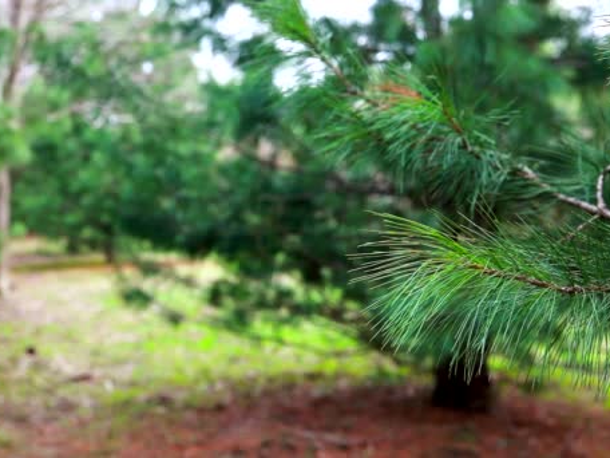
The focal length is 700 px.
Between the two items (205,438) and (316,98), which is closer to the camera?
(316,98)

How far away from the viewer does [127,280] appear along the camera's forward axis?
5.45 meters

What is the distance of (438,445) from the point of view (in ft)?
13.3

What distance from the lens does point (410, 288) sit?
140cm

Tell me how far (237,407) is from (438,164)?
3.70 meters

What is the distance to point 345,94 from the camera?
80.3 inches

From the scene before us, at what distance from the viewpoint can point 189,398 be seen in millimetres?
5648

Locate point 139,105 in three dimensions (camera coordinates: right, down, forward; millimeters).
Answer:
(-1209, -905, 5092)

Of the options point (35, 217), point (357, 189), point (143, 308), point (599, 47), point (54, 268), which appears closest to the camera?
point (599, 47)

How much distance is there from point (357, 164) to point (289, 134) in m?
2.19

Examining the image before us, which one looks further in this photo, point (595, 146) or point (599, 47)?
point (595, 146)

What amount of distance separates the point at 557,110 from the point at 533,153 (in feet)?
2.79

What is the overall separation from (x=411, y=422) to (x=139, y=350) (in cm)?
397

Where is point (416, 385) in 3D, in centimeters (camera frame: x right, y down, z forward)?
(89, 124, 562)

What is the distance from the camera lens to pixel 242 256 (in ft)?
14.9

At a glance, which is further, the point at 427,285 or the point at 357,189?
the point at 357,189

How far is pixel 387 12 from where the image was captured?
141 inches

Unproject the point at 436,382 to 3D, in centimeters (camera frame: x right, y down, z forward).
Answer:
(88, 102, 471)

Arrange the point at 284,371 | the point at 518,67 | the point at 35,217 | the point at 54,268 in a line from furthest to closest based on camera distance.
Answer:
the point at 54,268 → the point at 35,217 → the point at 284,371 → the point at 518,67

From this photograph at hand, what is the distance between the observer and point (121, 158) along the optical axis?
16.6 feet

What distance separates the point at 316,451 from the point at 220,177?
1.91 m

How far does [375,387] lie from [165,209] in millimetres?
2269

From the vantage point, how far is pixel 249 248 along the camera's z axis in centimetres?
447
